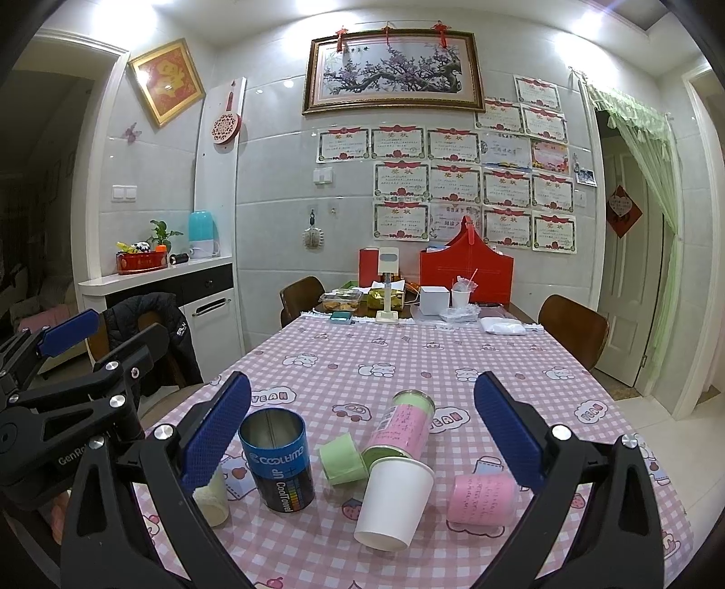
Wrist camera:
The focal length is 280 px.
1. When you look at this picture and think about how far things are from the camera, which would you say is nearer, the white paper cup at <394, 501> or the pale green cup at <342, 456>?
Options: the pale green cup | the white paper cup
the white paper cup
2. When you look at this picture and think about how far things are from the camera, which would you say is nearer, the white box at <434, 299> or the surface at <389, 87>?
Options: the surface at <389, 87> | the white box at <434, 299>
the white box at <434, 299>
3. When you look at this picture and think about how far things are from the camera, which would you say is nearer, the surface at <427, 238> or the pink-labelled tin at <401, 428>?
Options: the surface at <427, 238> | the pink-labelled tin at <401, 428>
the pink-labelled tin at <401, 428>
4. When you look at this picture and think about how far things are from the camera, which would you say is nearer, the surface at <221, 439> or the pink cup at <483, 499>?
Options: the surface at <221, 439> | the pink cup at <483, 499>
the surface at <221, 439>
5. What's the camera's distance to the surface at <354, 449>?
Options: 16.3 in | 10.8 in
10.8 in
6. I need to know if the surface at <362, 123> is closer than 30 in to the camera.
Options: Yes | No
No
